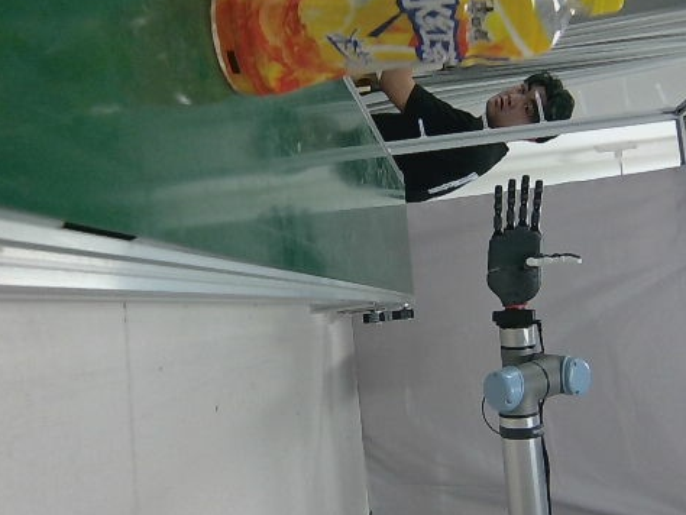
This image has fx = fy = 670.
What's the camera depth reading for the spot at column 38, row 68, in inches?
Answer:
7.8 inches
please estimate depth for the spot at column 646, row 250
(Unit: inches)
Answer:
66.2 inches
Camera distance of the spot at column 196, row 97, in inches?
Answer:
12.7 inches
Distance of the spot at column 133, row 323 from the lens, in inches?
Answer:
26.1 inches
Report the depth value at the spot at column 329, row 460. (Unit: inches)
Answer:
54.7 inches
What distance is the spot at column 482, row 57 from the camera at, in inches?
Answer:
14.2 inches
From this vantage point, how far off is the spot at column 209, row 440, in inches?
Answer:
32.0 inches
